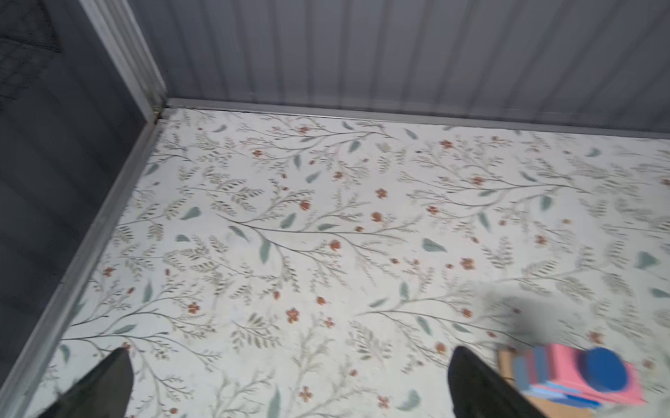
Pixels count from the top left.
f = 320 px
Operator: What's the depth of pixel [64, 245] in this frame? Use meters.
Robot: That's 0.437 m.
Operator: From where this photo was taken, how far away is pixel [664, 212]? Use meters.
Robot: Estimated at 0.508 m.
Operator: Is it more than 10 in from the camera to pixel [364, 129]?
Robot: Yes
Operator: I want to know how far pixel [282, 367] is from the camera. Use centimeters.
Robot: Somewhere near 37.6 cm.
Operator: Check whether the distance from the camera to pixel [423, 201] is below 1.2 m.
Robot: Yes
